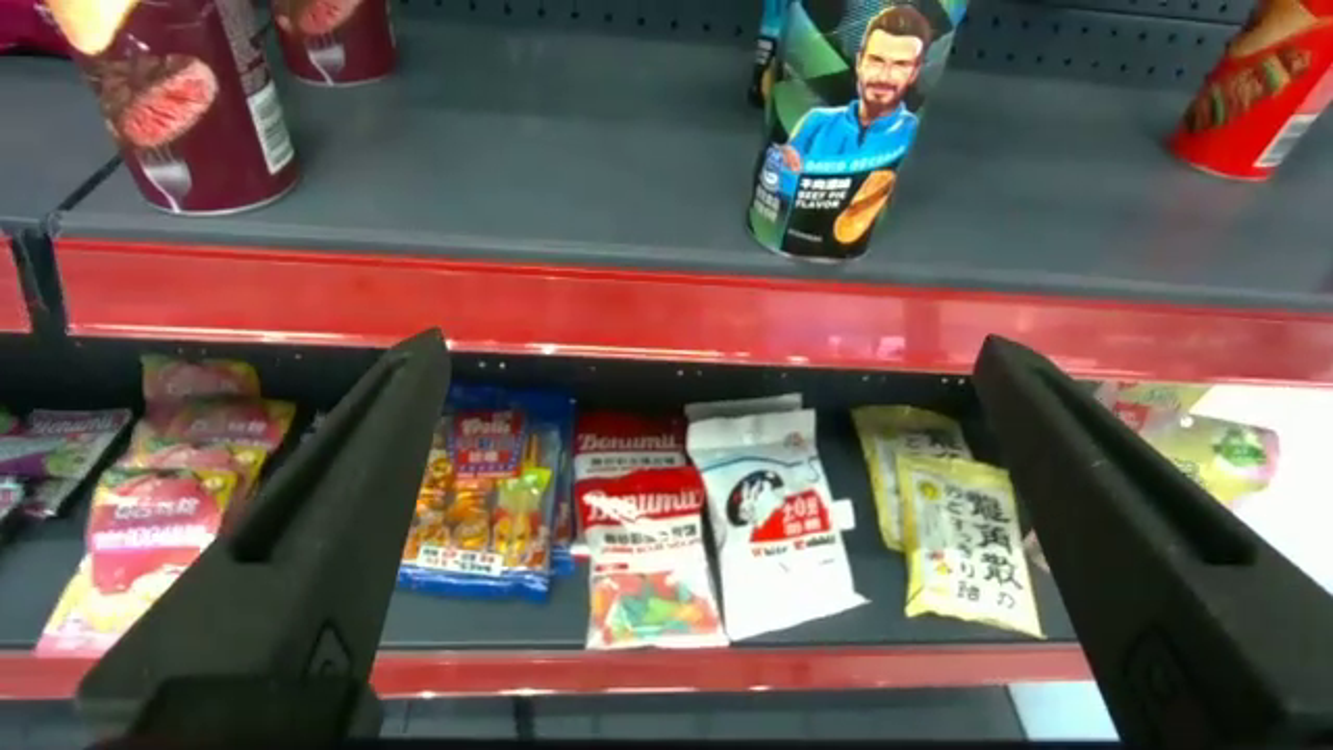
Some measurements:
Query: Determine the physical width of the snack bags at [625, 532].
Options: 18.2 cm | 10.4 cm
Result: 10.4 cm
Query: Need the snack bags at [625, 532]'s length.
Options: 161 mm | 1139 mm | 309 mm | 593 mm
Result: 161 mm
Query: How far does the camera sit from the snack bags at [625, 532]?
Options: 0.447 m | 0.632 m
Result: 0.632 m
